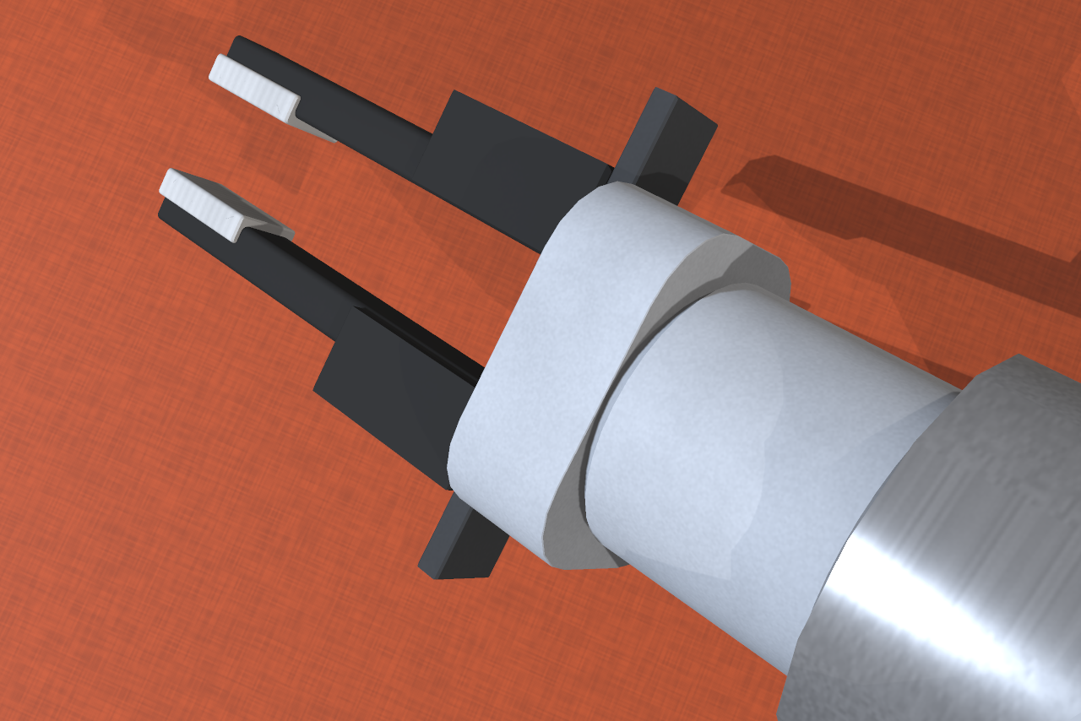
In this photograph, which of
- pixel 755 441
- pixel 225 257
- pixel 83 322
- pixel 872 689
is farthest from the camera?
pixel 83 322

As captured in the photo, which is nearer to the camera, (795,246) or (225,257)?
(225,257)

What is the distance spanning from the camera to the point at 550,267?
219 mm

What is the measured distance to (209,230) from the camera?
29.9 centimetres

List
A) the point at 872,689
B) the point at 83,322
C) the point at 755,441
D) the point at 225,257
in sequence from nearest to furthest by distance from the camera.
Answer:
the point at 872,689, the point at 755,441, the point at 225,257, the point at 83,322

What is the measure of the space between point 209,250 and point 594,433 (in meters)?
0.131

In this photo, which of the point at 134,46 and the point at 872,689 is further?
the point at 134,46

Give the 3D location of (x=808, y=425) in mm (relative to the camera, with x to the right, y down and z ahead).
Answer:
(42, 10, 192)

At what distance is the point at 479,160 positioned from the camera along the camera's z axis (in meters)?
0.253

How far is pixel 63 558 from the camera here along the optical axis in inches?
16.88

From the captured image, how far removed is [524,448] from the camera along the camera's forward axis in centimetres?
21.7

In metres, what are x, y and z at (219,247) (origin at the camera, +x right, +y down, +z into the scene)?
(-0.078, -0.028, 0.296)

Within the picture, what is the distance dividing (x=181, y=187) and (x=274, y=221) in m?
0.025

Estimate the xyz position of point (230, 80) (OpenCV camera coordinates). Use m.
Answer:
(-0.076, -0.069, 0.299)

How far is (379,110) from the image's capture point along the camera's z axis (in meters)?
0.274

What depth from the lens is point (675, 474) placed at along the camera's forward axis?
0.200 meters

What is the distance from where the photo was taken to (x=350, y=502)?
1.421 ft

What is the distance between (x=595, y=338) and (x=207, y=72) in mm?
298

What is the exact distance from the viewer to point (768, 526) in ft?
0.623

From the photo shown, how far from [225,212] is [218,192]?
0.050 feet

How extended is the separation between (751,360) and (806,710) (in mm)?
56

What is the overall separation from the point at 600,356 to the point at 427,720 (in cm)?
25.1
